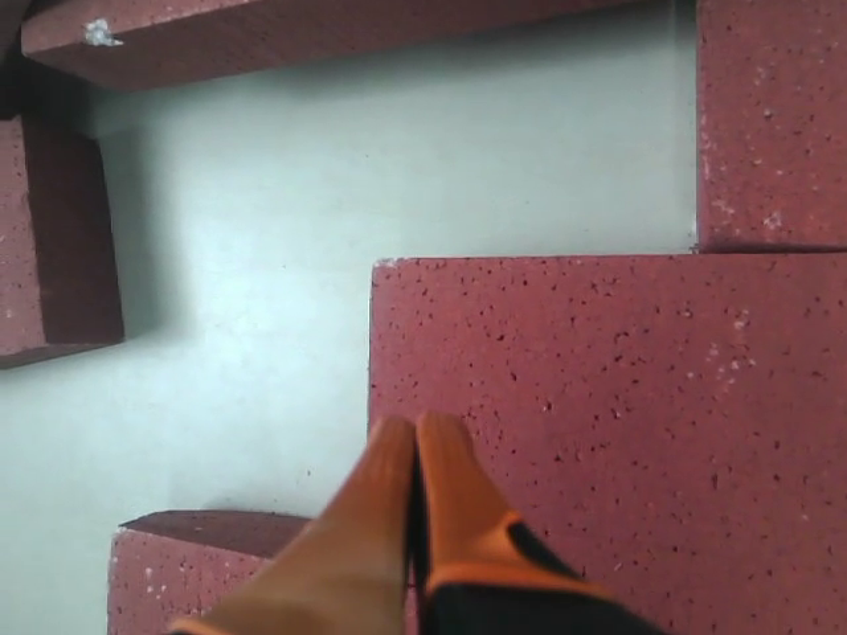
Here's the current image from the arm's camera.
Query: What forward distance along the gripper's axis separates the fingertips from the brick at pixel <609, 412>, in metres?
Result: 0.083 meters.
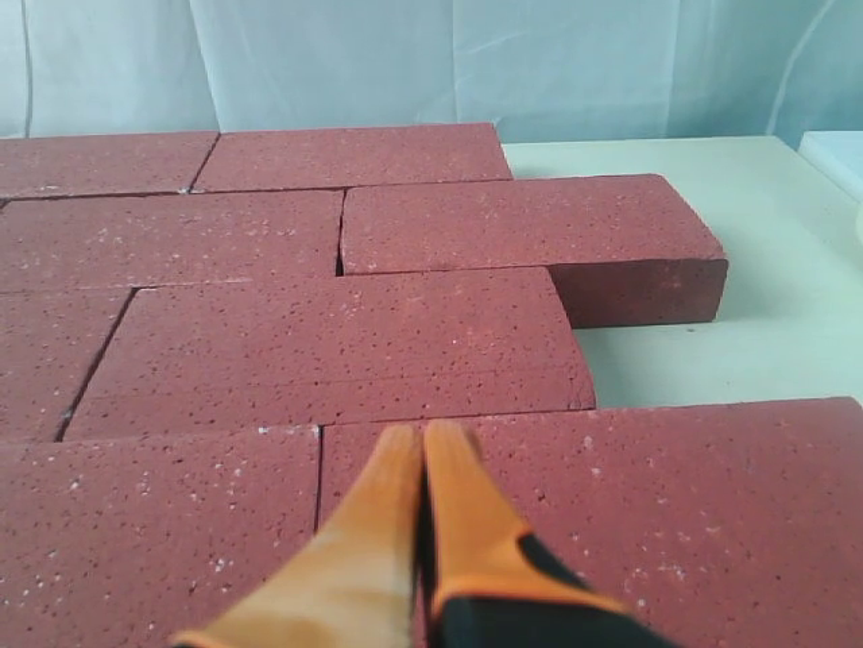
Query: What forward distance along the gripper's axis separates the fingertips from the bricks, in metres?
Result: 0.206 meters.
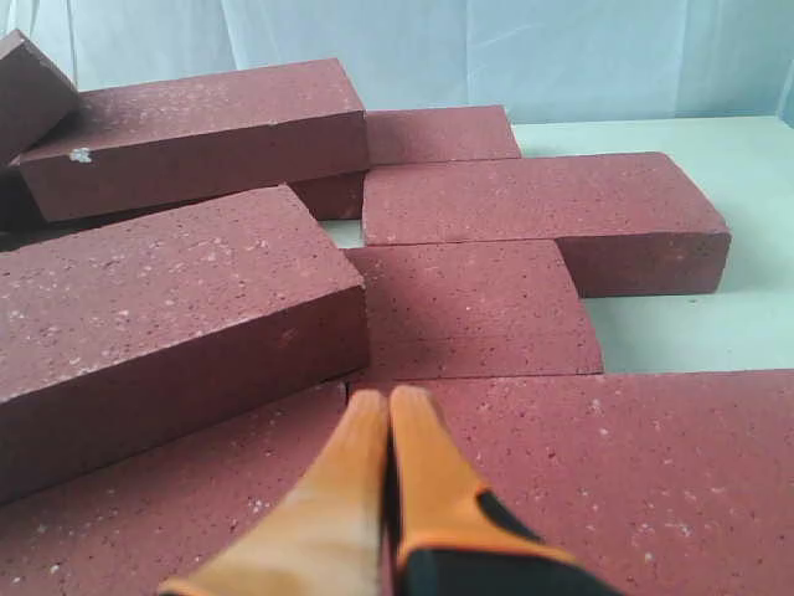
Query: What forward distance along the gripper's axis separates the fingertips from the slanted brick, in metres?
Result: 0.132 meters.
